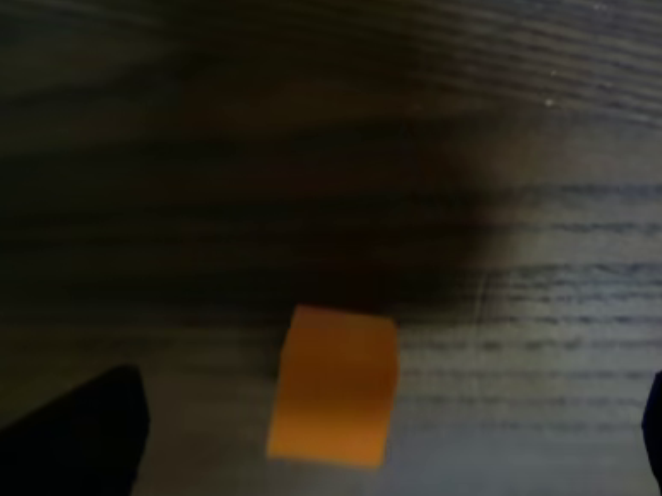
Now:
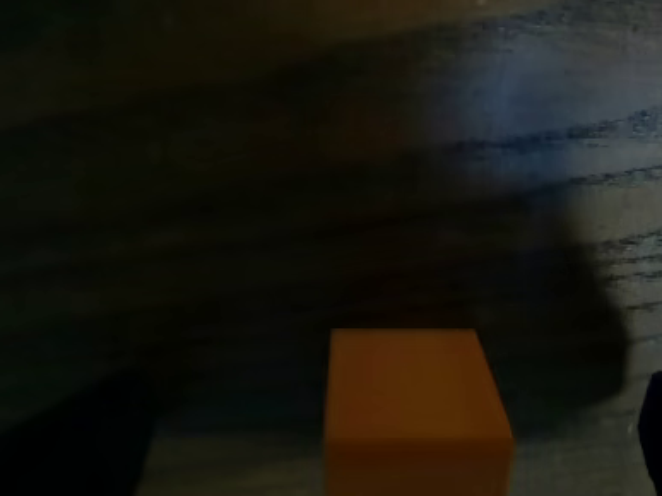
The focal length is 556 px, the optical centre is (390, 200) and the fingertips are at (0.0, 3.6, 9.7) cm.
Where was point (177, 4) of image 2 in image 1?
[231, 88]
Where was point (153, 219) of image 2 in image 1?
[191, 213]
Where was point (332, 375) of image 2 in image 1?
[293, 324]
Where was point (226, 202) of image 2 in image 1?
[239, 209]
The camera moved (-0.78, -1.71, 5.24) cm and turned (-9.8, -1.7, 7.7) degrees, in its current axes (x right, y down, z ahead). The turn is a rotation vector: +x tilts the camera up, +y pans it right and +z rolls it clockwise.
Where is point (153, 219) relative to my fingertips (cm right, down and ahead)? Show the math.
Match in image 1: (191, 213)
Lens distortion: small
Corrected for the turn = (191, 213) rotated by (9.8, 1.7, -7.7) degrees = (205, 143)
Shift in y = 143 - 219 = -76 px
Pixels from centre = 143 - 200 = -57 px
Depth = (focal length * move down - pixels from centre * move ahead) / shift = (556 * (-1.71) - (-57) * 5.24) / (-76) = (-950.76 - (-298.68)) / (-76) = -652.08 / (-76) = 8.6 cm
Right of the camera = (x - centre x) * depth / focal length = (153 - 390) * 8.6 / 556 = -3.7 cm
Down from the camera = (y - centre y) * depth / focal length = (219 - 200) * 8.6 / 556 = 0.3 cm
Offset = (right, down, depth) - fingertips = (-3.7, 0.3, 8.6) - (0.0, 3.6, 9.7) = (-3.7, -3.3, -1.1) cm
Between the fingers? no
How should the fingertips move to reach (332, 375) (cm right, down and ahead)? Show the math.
Match in image 1: (293, 324)
Lens distortion: small
Corrected for the turn = (293, 324) rotated by (9.8, 1.7, -7.7) degrees = (323, 237)
Shift in y = 237 - 375 = -138 px
Pixels from centre = 237 - 200 = 37 px
Depth = (focal length * move down - pixels from centre * move ahead) / shift = (556 * (-1.71) - 37 * 5.24) / (-138) = (-950.76 - 193.88) / (-138) = -1144.64 / (-138) = 8.3 cm
Right of the camera = (x - centre x) * depth / focal length = (332 - 390) * 8.3 / 556 = -0.9 cm
Down from the camera = (y - centre y) * depth / focal length = (375 - 200) * 8.3 / 556 = 2.6 cm
Offset = (right, down, depth) - fingertips = (-0.9, 2.6, 8.3) - (0.0, 3.6, 9.7) = (-0.9, -1.0, -1.4) cm
Between the fingers? maybe
